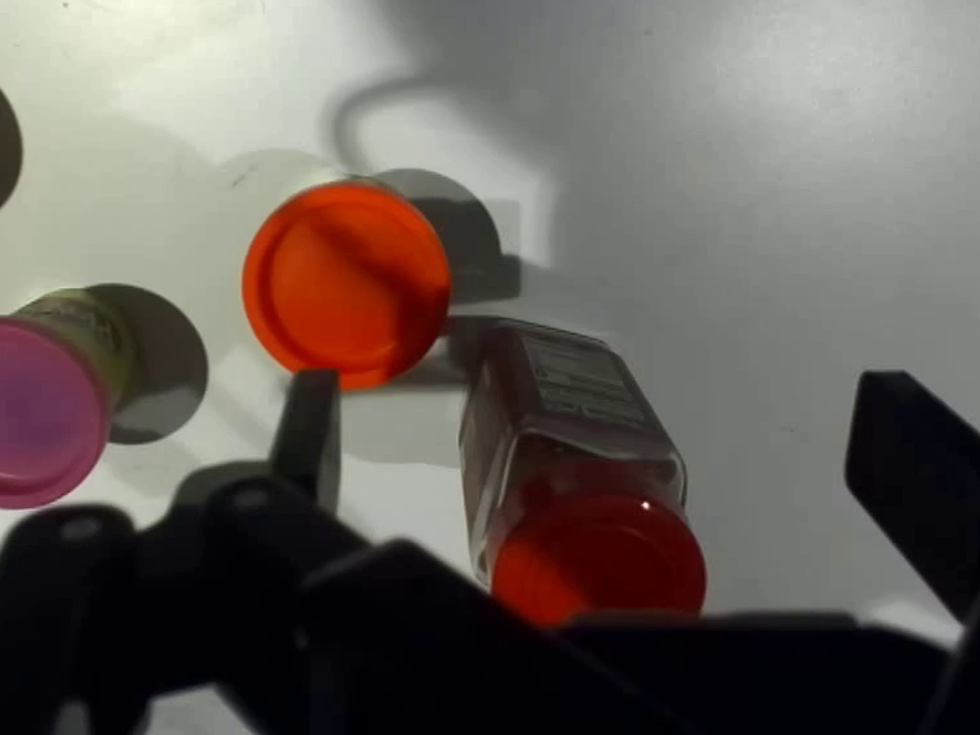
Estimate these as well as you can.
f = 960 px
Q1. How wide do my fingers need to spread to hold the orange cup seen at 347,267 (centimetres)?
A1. 5.0 centimetres

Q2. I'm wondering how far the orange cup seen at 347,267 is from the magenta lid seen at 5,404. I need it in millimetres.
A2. 96 millimetres

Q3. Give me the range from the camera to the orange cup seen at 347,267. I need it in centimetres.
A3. 23.3 centimetres

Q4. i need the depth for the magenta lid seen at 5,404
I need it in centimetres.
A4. 24.5 centimetres

